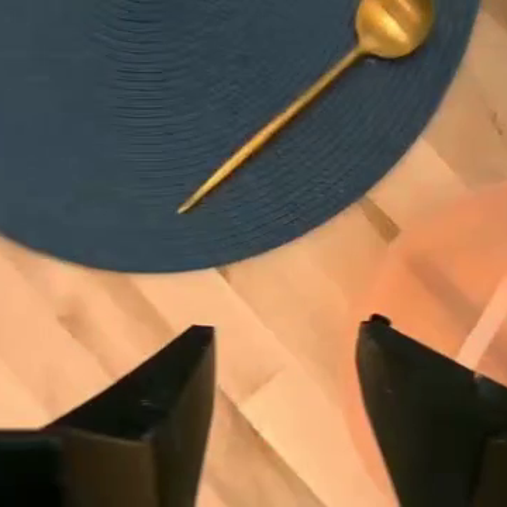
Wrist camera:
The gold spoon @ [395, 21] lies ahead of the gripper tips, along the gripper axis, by 0.18 m.
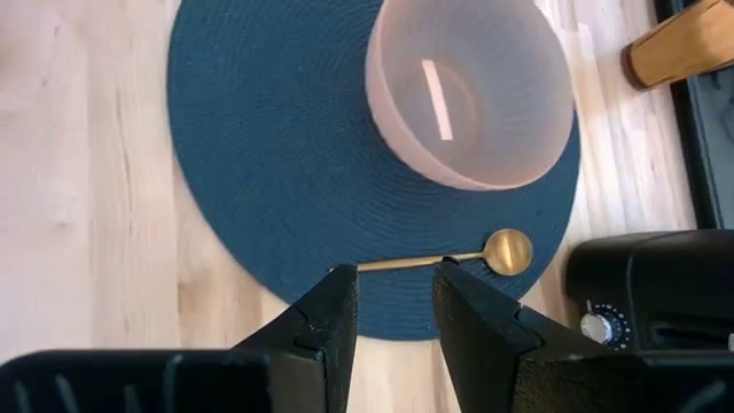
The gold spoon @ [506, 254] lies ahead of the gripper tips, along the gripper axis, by 0.19 m.
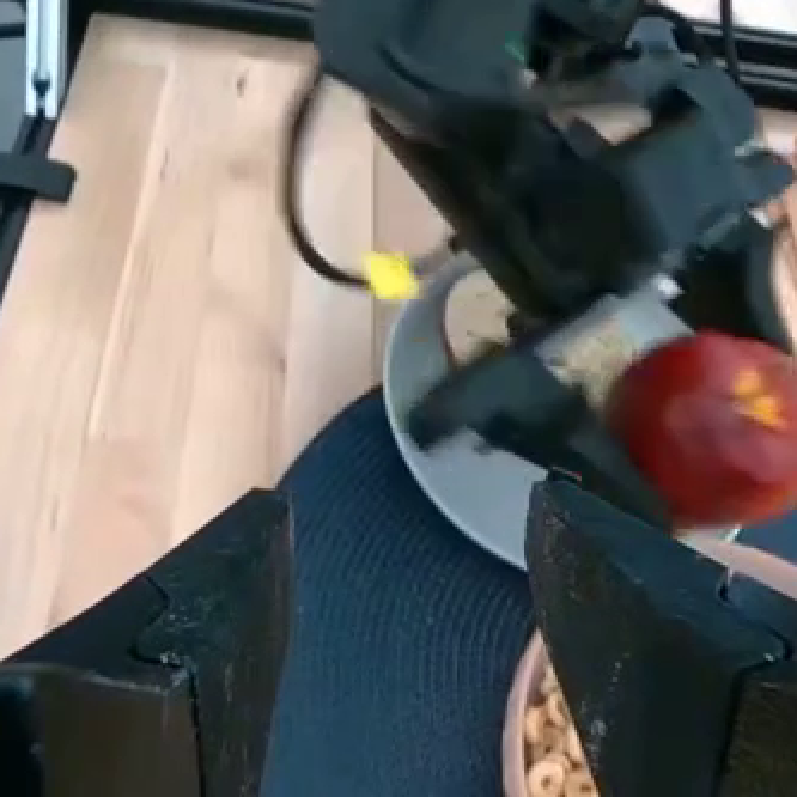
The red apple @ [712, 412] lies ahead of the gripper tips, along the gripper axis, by 0.16 m.
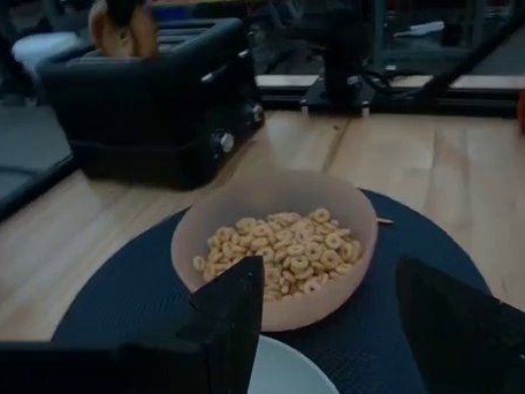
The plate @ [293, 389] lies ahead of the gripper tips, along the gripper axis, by 0.11 m.
